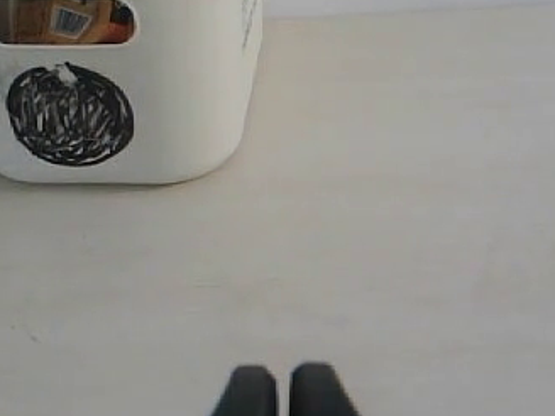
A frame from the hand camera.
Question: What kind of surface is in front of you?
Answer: It is a plain, pale surface with faint, light wood-like markings.

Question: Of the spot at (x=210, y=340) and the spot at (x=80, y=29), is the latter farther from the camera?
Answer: Yep.

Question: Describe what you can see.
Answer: A white bin with a scribbled black circle on its front and an orange-brown item showing through its opening sits at the upper left of a pale surface, with two dark gripper fingertips at the bottom.

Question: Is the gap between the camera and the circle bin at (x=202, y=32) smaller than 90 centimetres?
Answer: Yep.

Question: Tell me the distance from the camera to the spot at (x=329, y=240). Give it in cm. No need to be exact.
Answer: Roughly 43 centimetres.

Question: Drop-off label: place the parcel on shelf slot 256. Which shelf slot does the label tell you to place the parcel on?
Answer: Slot 256

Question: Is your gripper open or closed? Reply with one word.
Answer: Closed

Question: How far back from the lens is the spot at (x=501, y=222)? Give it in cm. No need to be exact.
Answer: Roughly 44 centimetres.

